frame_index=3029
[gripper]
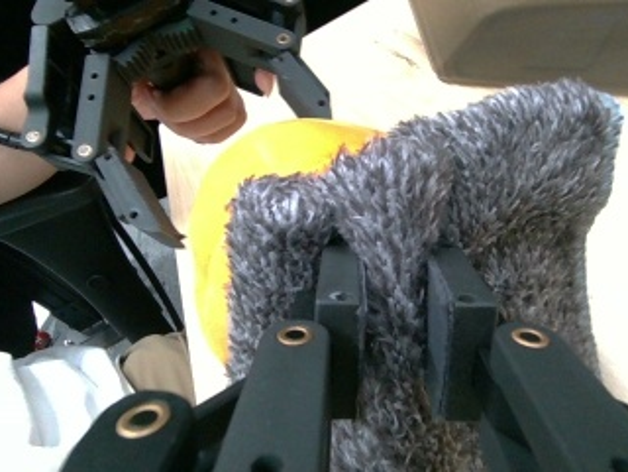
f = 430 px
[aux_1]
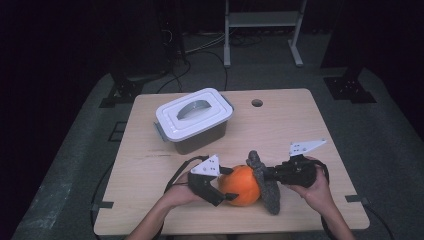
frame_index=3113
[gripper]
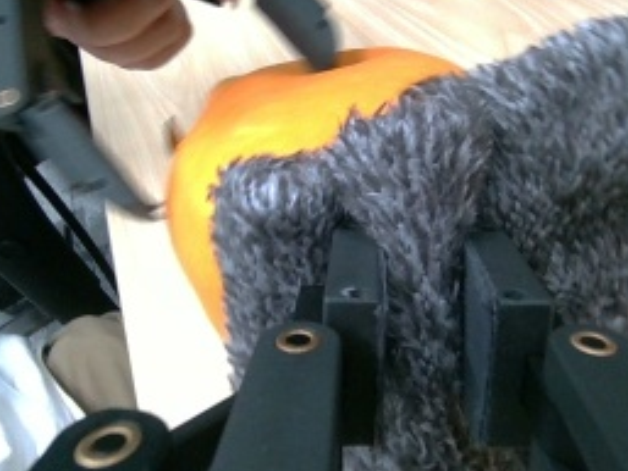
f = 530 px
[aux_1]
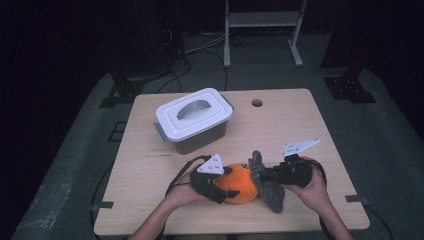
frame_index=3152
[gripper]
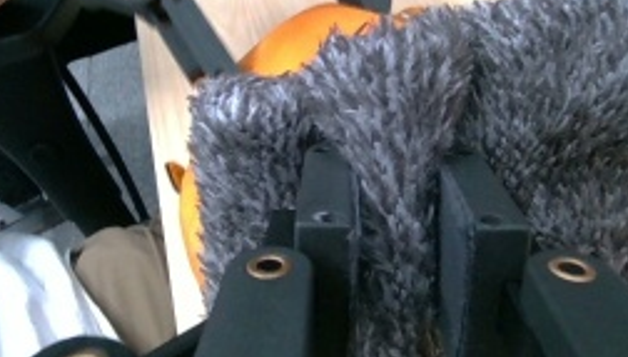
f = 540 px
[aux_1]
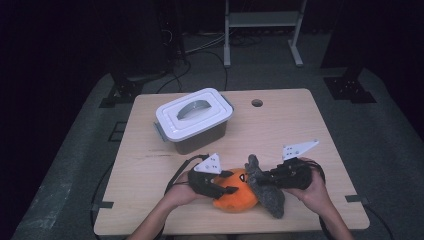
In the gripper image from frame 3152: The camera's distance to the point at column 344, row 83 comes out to 3.4 inches.
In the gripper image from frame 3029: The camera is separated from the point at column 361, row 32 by 19.1 inches.
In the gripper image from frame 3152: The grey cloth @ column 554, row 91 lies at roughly 3.6 inches from the camera.
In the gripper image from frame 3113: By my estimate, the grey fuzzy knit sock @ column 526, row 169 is 3.5 inches from the camera.
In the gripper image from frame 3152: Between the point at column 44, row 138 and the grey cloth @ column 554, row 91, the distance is 18.4 inches.
